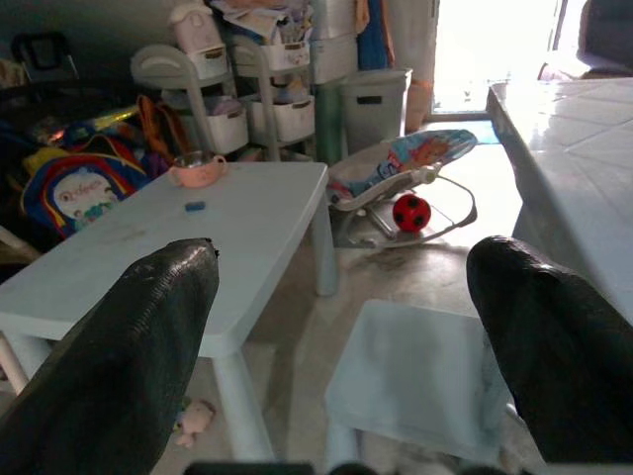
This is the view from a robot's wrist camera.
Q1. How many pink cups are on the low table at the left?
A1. Just one

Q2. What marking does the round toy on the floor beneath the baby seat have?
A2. It has black spots on a red surface.

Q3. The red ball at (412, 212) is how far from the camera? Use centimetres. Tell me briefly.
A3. Looking through the camera, the red ball at (412, 212) is about 143.4 centimeters away.

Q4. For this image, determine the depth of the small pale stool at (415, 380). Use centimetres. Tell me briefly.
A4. From the lens, the small pale stool at (415, 380) is about 67.0 centimeters away.

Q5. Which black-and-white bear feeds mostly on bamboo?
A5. The giant panda

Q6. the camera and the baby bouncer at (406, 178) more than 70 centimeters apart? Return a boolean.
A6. true

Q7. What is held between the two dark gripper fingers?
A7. Nothing is held between them; the gripper is empty.

